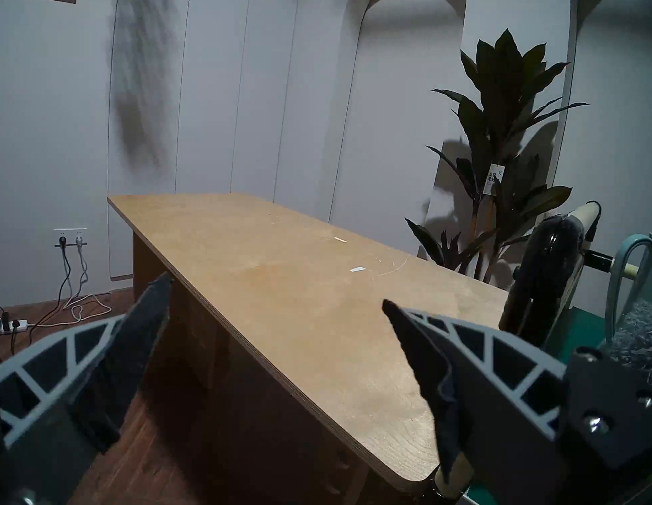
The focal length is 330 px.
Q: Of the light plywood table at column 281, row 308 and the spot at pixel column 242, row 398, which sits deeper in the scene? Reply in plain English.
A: From the camera's viewpoint, the farther of the light plywood table at column 281, row 308 and the spot at pixel column 242, row 398 is the spot at pixel column 242, row 398.
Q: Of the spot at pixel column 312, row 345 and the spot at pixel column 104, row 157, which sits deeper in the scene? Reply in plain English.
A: From the camera's viewpoint, the farther of the spot at pixel column 312, row 345 and the spot at pixel column 104, row 157 is the spot at pixel column 104, row 157.
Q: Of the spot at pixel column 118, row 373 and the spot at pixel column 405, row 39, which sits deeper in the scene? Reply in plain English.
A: From the camera's viewpoint, the farther of the spot at pixel column 118, row 373 and the spot at pixel column 405, row 39 is the spot at pixel column 405, row 39.
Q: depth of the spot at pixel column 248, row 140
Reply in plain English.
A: Looking through the camera, the spot at pixel column 248, row 140 is about 219 centimetres away.
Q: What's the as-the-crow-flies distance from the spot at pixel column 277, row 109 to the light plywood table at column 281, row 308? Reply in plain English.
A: Measured in 3D, the distance from the spot at pixel column 277, row 109 to the light plywood table at column 281, row 308 is 211 centimetres.
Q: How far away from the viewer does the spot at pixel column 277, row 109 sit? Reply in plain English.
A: In camera coordinates, the spot at pixel column 277, row 109 has a depth of 228 centimetres.
